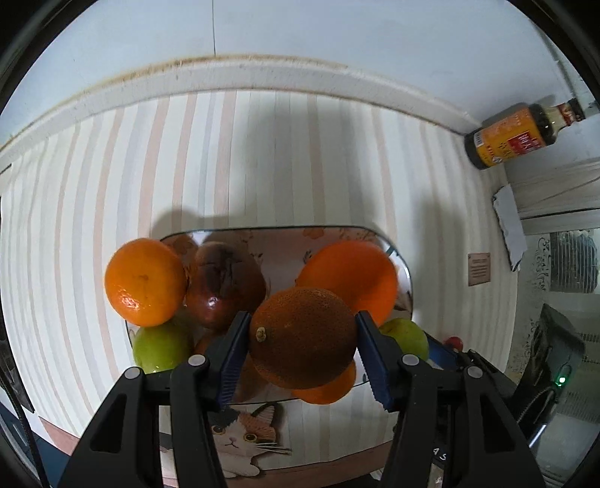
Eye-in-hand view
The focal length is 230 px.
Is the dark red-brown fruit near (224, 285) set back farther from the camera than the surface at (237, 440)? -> Nope.
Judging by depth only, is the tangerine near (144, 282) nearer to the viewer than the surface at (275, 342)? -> Nope.
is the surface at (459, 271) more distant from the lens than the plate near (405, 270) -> Yep.
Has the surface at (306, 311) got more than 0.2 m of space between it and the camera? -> Nope.
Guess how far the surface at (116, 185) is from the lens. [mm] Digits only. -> 179
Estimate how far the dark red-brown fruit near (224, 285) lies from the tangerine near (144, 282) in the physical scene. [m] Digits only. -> 0.055
